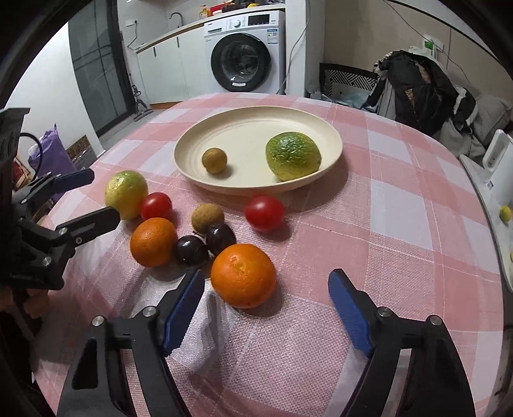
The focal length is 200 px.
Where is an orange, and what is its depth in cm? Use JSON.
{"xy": [243, 274], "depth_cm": 10.7}
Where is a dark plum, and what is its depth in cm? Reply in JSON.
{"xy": [220, 235], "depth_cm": 13.6}
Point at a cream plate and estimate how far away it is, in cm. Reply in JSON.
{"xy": [243, 132], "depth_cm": 26.7}
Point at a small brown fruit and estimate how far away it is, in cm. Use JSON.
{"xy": [214, 159], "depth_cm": 18.6}
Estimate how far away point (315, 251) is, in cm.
14.9
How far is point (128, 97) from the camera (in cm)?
170.8
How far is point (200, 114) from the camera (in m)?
0.365
